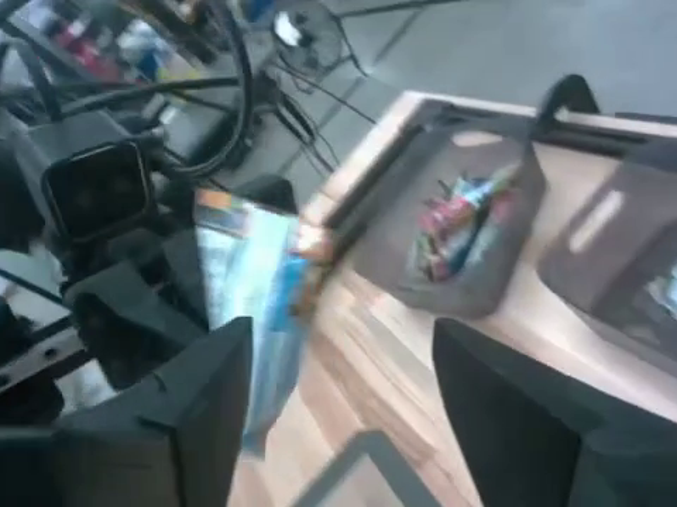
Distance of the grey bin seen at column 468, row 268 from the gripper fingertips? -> 14.4 in
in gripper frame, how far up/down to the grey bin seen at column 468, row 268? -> down: 4.3 in
